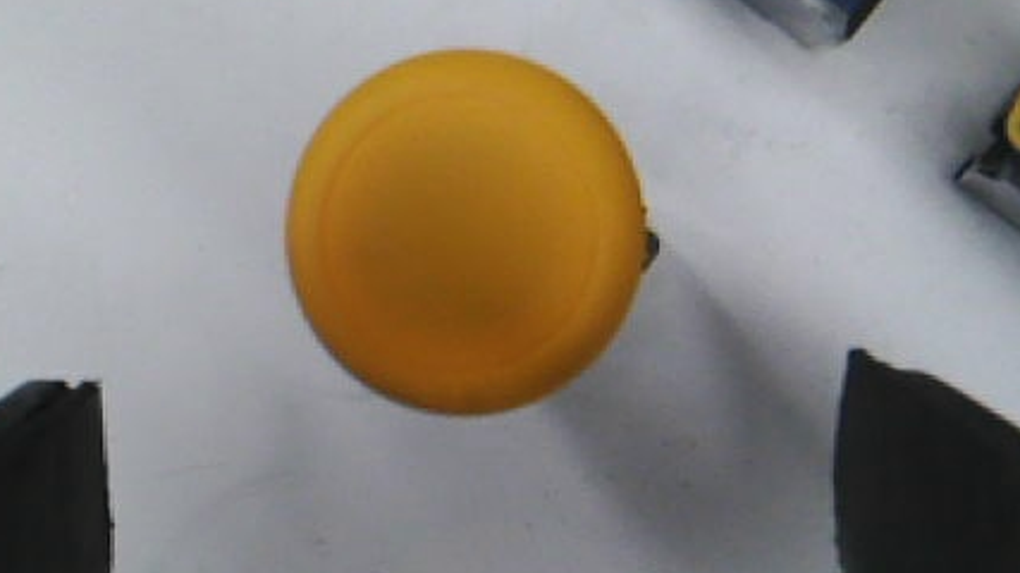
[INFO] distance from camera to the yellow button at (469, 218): 12.2 centimeters.
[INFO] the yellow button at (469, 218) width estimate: 3.8 centimeters.
